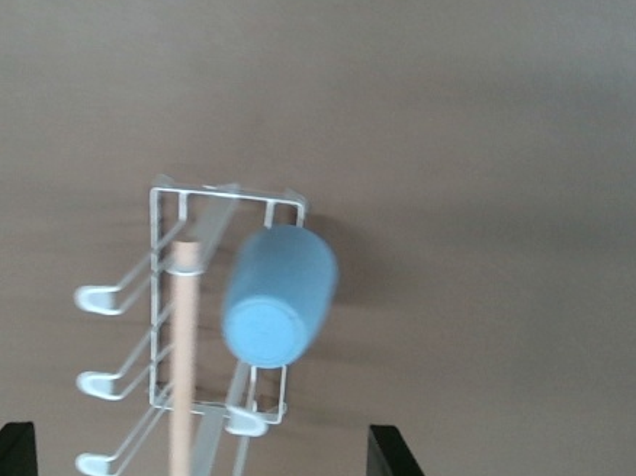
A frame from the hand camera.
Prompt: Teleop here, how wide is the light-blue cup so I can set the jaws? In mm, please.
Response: 71

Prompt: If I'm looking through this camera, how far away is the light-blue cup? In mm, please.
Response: 369

